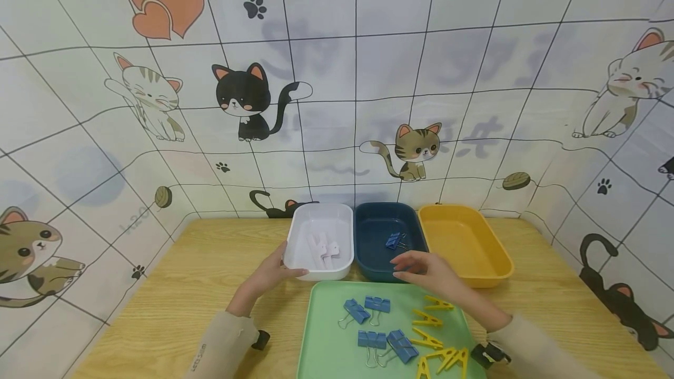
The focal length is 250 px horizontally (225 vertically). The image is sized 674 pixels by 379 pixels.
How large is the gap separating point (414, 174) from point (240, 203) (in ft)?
1.59

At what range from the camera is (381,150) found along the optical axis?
59.2 centimetres

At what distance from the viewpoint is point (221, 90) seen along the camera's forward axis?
1.592 feet

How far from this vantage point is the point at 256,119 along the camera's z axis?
0.53m

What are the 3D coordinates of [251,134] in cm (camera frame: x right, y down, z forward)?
(-17.7, -13.5, 54.6)

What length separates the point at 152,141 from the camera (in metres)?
0.58

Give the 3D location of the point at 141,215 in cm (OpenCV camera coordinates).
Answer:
(-44.1, 6.3, 57.6)

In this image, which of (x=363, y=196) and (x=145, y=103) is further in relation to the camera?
(x=363, y=196)

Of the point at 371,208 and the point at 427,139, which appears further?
the point at 371,208

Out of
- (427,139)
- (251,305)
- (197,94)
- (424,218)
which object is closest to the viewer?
(251,305)

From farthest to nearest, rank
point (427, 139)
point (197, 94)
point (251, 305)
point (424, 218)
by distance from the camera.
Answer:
1. point (424, 218)
2. point (427, 139)
3. point (197, 94)
4. point (251, 305)

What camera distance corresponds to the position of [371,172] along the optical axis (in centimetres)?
62.8

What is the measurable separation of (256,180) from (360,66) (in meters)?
0.38

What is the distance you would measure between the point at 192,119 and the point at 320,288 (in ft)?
1.58

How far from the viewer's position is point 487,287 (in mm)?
518

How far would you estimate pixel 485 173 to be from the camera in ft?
2.08

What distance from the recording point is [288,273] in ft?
1.65

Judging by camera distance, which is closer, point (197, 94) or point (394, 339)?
point (394, 339)

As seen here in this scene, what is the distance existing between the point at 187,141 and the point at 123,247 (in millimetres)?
289

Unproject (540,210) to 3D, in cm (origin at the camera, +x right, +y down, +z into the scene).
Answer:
(53.2, 5.8, 64.3)

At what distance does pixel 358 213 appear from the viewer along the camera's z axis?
0.71 meters

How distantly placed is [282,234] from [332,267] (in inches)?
8.03

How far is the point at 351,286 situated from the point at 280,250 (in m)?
0.18
